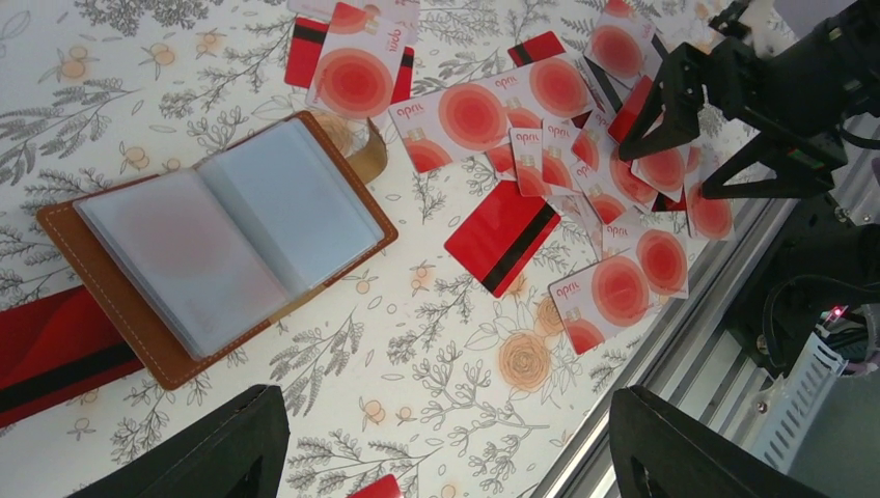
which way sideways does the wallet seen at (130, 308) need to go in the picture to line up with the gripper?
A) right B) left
A)
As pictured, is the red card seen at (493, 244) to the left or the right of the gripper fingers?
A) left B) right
B)
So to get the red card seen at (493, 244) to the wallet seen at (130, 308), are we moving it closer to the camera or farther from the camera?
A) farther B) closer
B)
